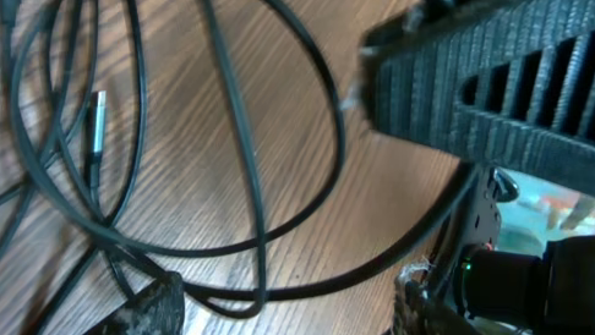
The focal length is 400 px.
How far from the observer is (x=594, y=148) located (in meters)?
0.072

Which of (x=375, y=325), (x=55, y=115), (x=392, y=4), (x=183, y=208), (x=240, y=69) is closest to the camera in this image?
(x=55, y=115)

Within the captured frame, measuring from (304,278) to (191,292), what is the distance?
8.5 centimetres

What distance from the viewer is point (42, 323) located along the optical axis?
0.167m

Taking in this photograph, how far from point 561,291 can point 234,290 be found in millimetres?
234

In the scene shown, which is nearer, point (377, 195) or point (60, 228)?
point (60, 228)

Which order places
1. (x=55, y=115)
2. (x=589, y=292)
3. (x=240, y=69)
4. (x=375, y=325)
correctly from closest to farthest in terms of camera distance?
(x=55, y=115) < (x=240, y=69) < (x=589, y=292) < (x=375, y=325)

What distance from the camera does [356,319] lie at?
312 mm

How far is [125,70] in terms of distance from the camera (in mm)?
192

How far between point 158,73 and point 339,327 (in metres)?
0.218

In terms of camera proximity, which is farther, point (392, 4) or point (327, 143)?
point (392, 4)

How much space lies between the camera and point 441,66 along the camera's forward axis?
0.217 ft

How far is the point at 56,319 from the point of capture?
0.561ft

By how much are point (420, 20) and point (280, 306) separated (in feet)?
0.739

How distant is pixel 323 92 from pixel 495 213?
0.269 meters

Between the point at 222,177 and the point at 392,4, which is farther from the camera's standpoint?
the point at 392,4

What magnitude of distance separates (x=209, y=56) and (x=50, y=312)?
14.8 cm

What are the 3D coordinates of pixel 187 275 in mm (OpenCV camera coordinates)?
(-59, 58, 214)

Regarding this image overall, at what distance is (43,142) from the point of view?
16.8 centimetres

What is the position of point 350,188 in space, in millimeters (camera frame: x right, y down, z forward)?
(41, 16, 311)

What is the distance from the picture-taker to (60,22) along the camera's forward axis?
17.2 centimetres

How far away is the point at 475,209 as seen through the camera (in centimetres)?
40.5

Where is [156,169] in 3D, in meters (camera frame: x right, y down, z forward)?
(-0.072, 0.001, 0.203)
